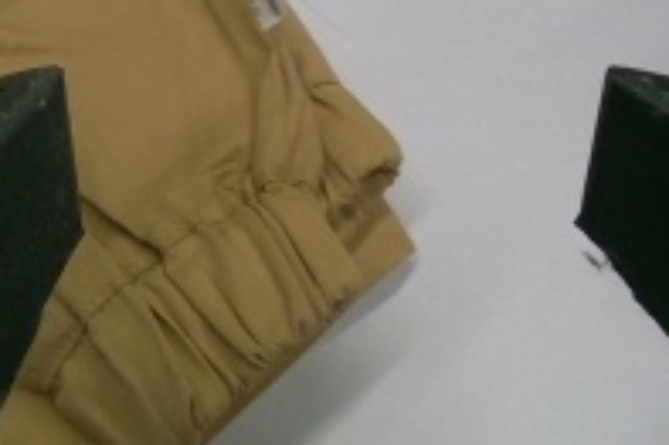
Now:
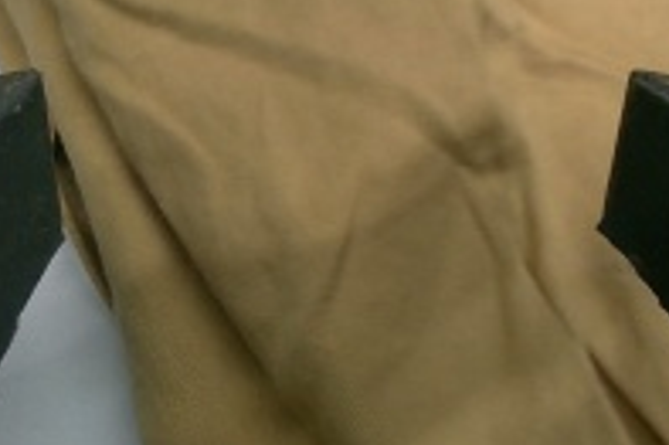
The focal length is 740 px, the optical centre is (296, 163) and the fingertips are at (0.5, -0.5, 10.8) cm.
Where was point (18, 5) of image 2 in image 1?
out of view
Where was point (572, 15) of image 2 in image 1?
[26, 24]
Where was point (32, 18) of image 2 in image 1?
out of view
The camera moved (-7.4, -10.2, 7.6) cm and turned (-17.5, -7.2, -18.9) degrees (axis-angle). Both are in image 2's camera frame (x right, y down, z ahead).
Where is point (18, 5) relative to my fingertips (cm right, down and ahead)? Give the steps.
Match in image 1: out of view, so can't triangulate
Depth ≈ 10.9 cm
Right of the camera = (x − centre x) × depth / focal length = (18 − 296) × 10.9 / 740 = -4.1 cm
Down from the camera = (y − centre y) × depth / focal length = (5 − 163) × 10.9 / 740 = -2.3 cm
Offset = (right, down, depth) − fingertips = (-4.1, -2.3, 10.9) − (0.5, -0.5, 10.8) = (-4.6, -1.8, 0.1) cm
Would the fingertips close on that exact spot? maybe
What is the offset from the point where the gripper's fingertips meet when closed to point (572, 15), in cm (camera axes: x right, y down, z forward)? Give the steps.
Match in image 1: (26, 24)
Lens distortion: small
Without the rotation = (26, 24) rotated by (17.5, 7.2, 18.9) degrees = (202, -296)
Parallax in x = 202 − 572 = -370 px
Pixels from centre = 202 − 296 = -94 px
Depth = (focal length × move right − pixels from centre × move ahead) / parallax = (740 × (-7.4) − (-94) × 7.6) / (-370) = (-5476 − (-714.4)) / (-370) = -4761.6 / (-370) = 12.9 cm
Right of the camera = (x − centre x) × depth / focal length = (572 − 296) × 12.9 / 740 = 4.8 cm
Down from the camera = (y − centre y) × depth / focal length = (15 − 163) × 12.9 / 740 = -2.6 cm
Offset = (right, down, depth) − fingertips = (4.8, -2.6, 12.9) − (0.5, -0.5, 10.8) = (4.3, -2.1, 2.1) cm
Would the fingertips close on that exact spot? no
